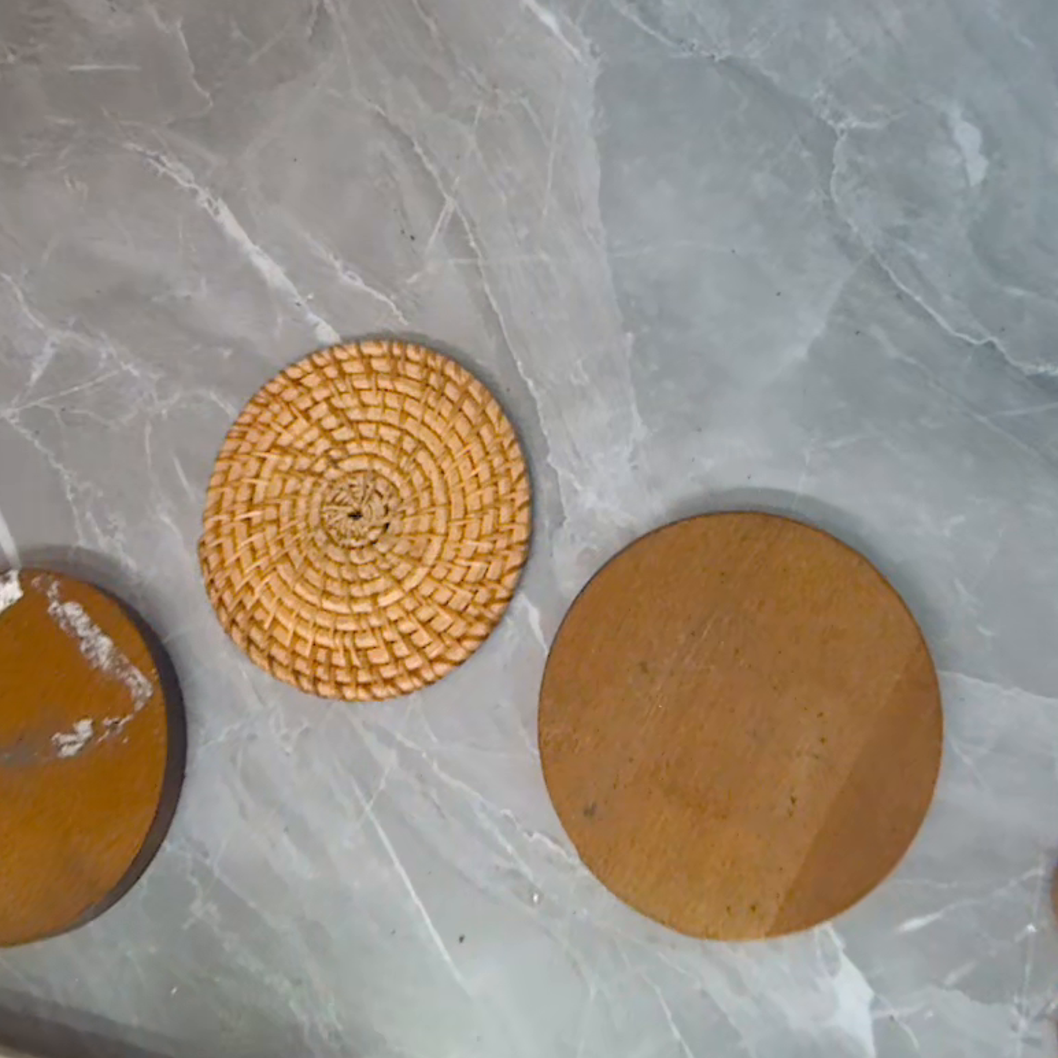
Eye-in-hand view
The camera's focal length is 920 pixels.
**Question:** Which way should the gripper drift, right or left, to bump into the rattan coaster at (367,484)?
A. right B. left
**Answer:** B

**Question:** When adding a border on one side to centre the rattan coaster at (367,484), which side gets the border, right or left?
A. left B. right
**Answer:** A

